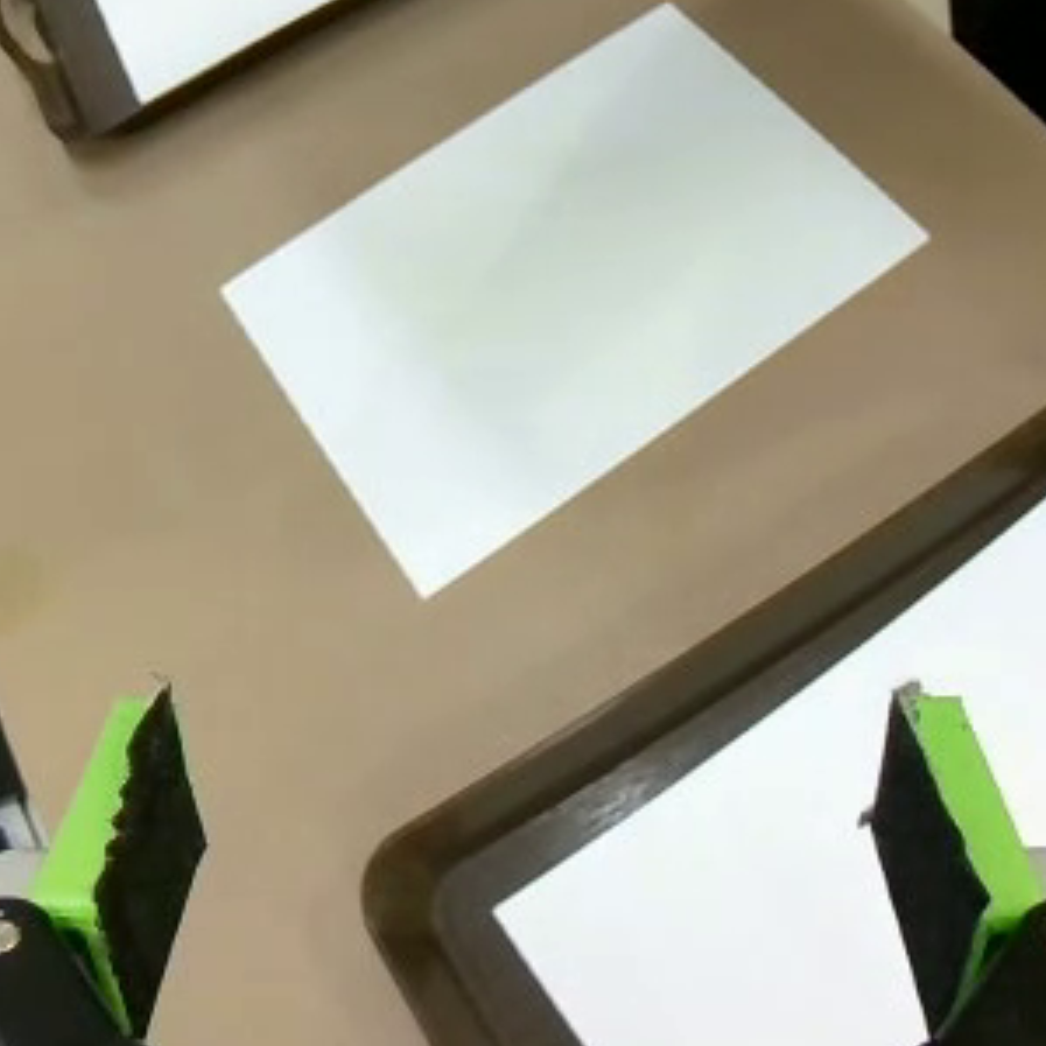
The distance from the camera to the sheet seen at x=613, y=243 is 62.3 cm.
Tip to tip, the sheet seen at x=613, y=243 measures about 29.2 cm.
